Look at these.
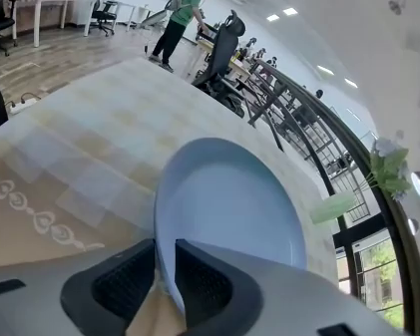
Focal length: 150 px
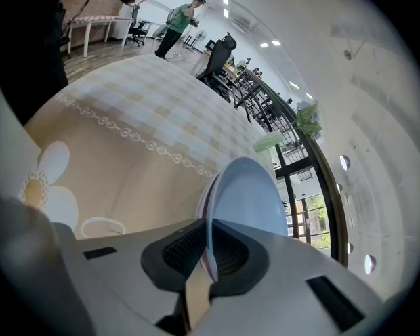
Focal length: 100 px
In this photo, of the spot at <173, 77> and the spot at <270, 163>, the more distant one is the spot at <270, 163>.
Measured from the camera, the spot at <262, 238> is 63 mm away.
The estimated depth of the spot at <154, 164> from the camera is 154 mm.
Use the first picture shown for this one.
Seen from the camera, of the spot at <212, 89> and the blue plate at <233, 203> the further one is the spot at <212, 89>.
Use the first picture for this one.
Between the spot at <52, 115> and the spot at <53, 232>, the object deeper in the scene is the spot at <52, 115>.
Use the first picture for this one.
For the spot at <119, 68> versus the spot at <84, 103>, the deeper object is the spot at <119, 68>.
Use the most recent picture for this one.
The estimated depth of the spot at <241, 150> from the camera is 345 mm.
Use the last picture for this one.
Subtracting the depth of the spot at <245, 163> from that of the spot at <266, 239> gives -120 mm.
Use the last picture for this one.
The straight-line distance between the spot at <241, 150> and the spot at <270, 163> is 260 mm.
